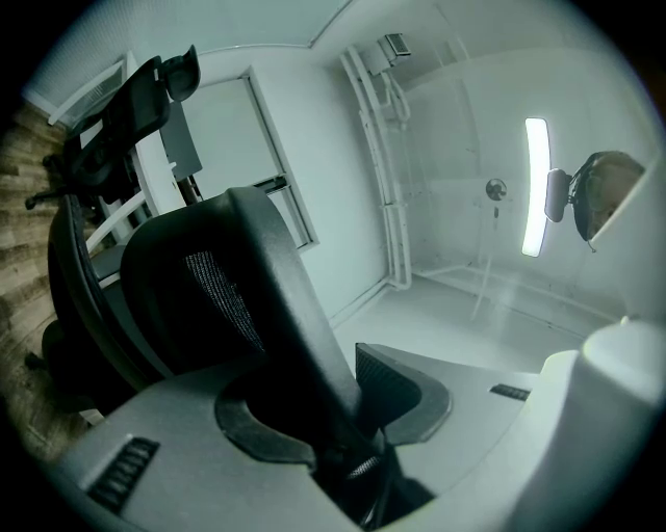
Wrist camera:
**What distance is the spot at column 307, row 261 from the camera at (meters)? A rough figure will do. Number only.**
1.7

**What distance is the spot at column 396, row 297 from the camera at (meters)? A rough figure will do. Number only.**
2.5

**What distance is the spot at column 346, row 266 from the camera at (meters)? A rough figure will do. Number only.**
2.1

